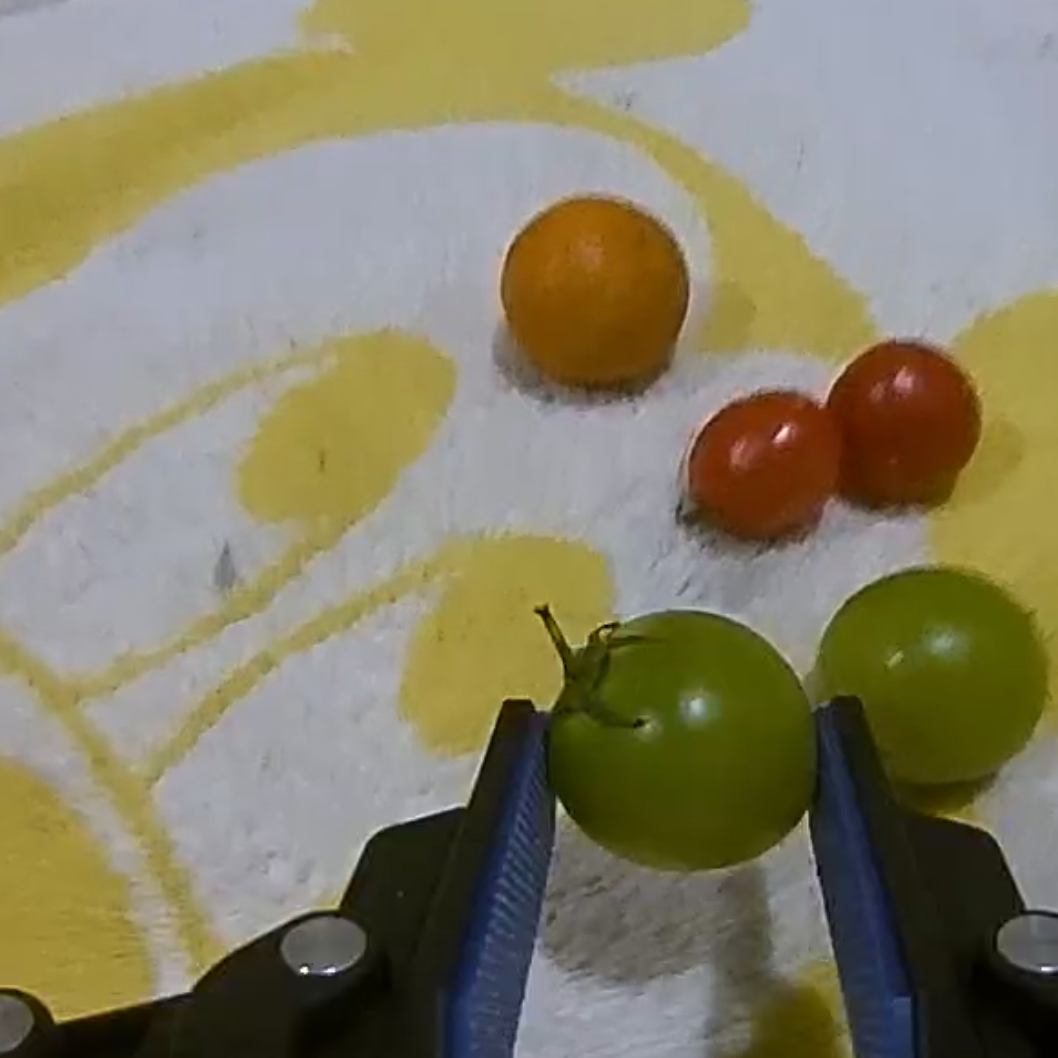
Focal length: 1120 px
**Question:** In a depth visualization where nearer surfaces are drawn brighter, which would appear darker, the red tomato at (909, 416) or the green tomato at (676, 727)?
**Answer:** The red tomato.

**Question:** Reading the image from its right edge, does the orange at (596, 284) come later than the red tomato at (909, 416)?
**Answer:** Yes.

**Question:** Under the convention that brightness falls off with distance from the lens in a depth image, which object shows up more dimly, the orange at (596, 284) or the green tomato at (676, 727)?
**Answer:** The orange.

**Question:** Does a band rising from the image's bottom edge touch the orange at (596, 284) before it touches the green tomato at (676, 727)?
**Answer:** No.

**Question:** If each object's y is its pixel distance from the top edge of the image, which is farther from zero, the red tomato at (909, 416) or the green tomato at (676, 727)?
**Answer:** The green tomato.

**Question:** In the camera image, which one lacks the other on its right side: the green tomato at (676, 727) or the red tomato at (909, 416)?
**Answer:** The red tomato.

